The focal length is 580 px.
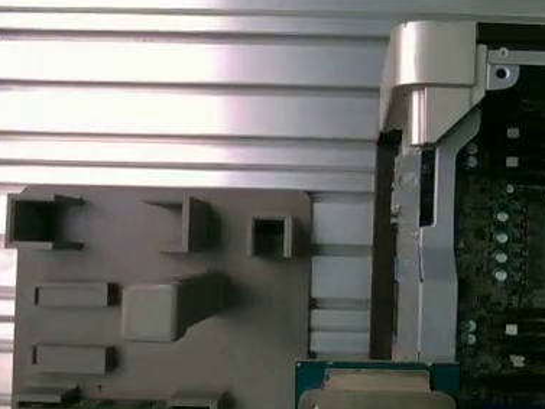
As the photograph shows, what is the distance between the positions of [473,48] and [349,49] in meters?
0.189

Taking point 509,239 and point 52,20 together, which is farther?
point 52,20

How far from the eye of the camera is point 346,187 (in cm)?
42.7

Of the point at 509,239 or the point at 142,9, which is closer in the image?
the point at 509,239

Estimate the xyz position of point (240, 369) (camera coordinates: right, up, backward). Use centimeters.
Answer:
(-2.3, -12.1, -42.1)

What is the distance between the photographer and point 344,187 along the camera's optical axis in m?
0.427

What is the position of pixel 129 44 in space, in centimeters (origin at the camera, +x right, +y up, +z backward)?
(-10.8, 12.2, -45.7)

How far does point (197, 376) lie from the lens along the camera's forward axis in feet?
1.395

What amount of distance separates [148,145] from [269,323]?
0.163 metres

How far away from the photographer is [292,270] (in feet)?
1.385

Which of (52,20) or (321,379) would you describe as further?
(52,20)

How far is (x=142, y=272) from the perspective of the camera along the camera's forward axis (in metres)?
0.435

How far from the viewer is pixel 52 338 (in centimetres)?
44.0

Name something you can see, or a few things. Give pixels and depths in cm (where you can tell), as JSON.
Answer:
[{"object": "computer case", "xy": [424, 158], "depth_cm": 26.9}, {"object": "fixture", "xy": [156, 344]}]

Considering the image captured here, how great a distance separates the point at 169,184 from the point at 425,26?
0.247 meters

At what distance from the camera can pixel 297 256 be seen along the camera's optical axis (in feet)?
1.386

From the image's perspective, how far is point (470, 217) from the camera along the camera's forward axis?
0.394 meters

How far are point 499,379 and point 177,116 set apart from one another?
1.000 ft
